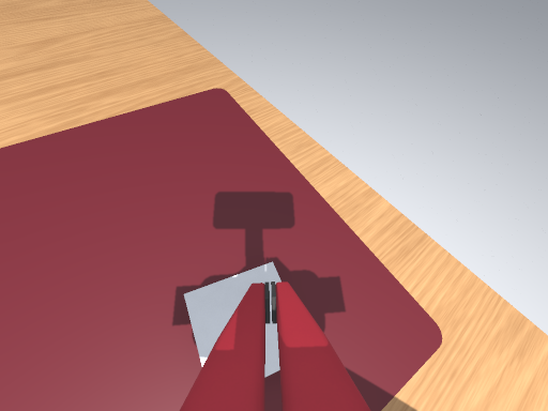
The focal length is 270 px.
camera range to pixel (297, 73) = 5.2 feet
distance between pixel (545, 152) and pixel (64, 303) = 6.7 feet
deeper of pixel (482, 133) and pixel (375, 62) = pixel (375, 62)
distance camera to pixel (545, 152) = 4.8 feet
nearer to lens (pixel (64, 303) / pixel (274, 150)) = pixel (64, 303)
